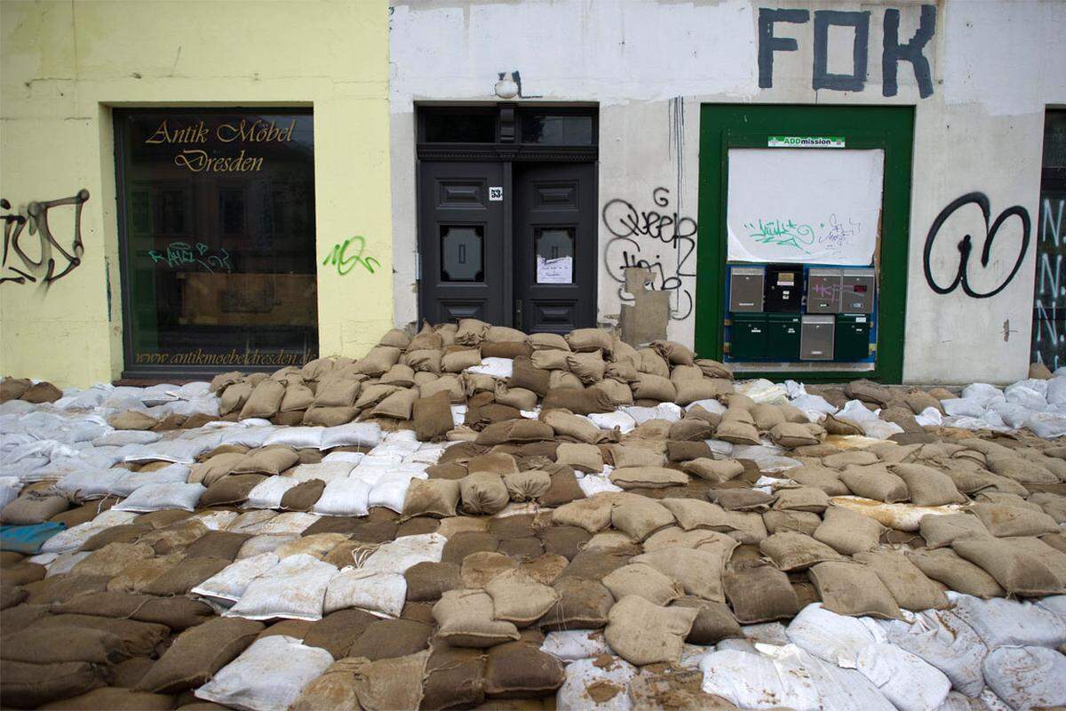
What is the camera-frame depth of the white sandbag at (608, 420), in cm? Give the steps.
Edge pixels: (587, 415), (635, 426)
Physical span across the line of sight ≈ 35.5 cm
Span in the image = √((635 - 587)² + (426 - 415)²) = 49 px
Focal length ≈ 720 px
Depth = focal length × physical span / span in the image = 720 × 35.5 / 49 = 521.6 cm
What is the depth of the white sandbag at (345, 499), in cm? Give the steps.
Edge pixels: (313, 506), (368, 506)
Physical span across the line of sight ≈ 30.2 cm
Span in the image = 368 - 313 = 55 px
Depth = focal length × physical span / span in the image = 720 × 30.2 / 55 = 395.3 cm
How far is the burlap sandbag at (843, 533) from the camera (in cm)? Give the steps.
Edge pixels: (823, 516), (879, 544)
Physical span across the line of sight ≈ 30.1 cm
Span in the image = √((879 - 823)² + (544 - 516)²) = 63 px
Depth = focal length × physical span / span in the image = 720 × 30.1 / 63 = 344.0 cm
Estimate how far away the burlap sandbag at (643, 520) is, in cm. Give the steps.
Edge pixels: (622, 495), (669, 526)
Physical span across the line of sight ≈ 28.0 cm
Span in the image = √((669 - 622)² + (526 - 495)²) = 56 px
Depth = focal length × physical span / span in the image = 720 × 28.0 / 56 = 360.0 cm
